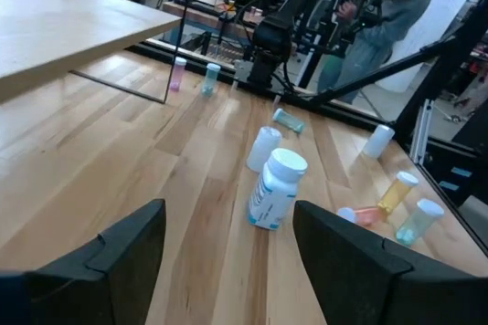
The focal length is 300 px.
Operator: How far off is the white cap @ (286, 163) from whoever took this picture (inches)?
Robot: 12 inches
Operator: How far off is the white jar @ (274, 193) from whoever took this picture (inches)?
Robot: 12 inches
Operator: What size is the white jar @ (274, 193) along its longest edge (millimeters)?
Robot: 90 millimeters
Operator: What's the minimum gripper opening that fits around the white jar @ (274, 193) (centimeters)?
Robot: 4 centimeters
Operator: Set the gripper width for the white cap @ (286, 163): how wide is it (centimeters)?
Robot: 4 centimeters
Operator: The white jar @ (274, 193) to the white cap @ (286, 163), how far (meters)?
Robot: 0.03 meters
